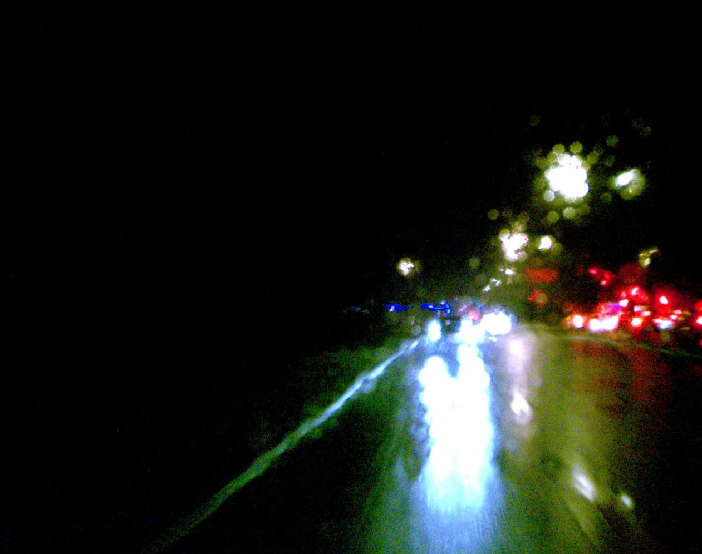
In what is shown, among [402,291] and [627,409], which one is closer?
[627,409]

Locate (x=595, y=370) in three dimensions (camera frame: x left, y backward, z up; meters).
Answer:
(-6.99, -13.47, -2.67)

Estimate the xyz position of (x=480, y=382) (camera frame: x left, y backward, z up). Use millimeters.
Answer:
(-3199, -12192, -2620)

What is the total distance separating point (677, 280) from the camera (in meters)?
53.0

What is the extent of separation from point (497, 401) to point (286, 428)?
435 cm

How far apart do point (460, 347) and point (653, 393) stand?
12.6 meters

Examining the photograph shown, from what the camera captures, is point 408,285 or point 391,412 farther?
point 408,285

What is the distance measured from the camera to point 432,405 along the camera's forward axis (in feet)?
30.2

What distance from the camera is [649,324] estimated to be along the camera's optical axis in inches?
1074

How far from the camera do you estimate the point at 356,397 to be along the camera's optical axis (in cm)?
1067

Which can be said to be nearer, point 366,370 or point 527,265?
point 366,370

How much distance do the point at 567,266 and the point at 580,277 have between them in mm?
1745

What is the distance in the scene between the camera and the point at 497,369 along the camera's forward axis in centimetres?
1478

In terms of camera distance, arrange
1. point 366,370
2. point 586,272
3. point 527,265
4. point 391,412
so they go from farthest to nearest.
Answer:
point 586,272 > point 527,265 > point 366,370 > point 391,412

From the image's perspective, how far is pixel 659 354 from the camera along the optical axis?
56.4ft

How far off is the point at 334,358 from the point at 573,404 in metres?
10.6

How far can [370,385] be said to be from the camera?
41.5 ft

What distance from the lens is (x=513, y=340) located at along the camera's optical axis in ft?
106

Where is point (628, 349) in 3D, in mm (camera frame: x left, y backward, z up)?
(-12246, -20541, -3144)

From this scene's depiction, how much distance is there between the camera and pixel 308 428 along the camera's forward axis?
7566mm

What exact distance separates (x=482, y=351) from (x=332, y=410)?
50.5 feet

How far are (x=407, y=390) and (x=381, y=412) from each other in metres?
2.54

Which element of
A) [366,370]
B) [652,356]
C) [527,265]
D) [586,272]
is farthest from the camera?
[586,272]
